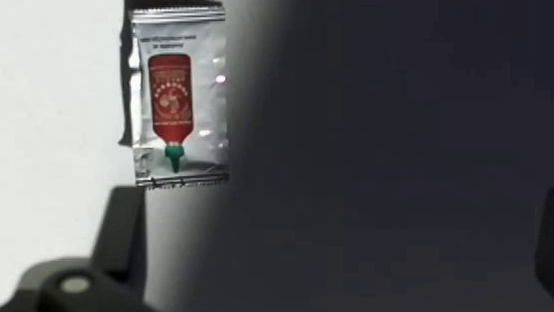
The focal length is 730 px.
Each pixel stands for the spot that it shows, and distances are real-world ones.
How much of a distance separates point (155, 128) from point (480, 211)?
0.141 m

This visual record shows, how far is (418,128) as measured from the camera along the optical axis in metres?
0.298

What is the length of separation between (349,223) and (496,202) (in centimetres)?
6.1

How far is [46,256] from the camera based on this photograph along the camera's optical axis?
320mm

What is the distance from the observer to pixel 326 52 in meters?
0.280

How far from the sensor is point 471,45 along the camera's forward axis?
0.925ft

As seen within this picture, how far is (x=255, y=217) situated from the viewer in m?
0.316

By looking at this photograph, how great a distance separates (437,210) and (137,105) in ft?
0.440

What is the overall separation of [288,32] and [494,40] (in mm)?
77

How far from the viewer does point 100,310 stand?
109 mm

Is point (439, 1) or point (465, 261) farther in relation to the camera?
point (465, 261)

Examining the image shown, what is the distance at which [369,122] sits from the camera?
0.970 feet

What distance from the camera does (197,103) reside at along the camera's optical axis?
280 millimetres

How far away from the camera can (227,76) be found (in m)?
0.281

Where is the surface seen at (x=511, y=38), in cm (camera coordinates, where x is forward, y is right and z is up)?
(28.2, 8.6, 4.4)

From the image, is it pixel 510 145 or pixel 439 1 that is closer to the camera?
pixel 439 1

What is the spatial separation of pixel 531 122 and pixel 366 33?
77 millimetres

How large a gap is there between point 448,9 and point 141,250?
0.173 metres

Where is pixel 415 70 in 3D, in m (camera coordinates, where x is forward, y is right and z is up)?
(0.286, 0.052, 0.033)

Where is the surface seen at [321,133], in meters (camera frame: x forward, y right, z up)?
(0.297, 0.017, 0.009)
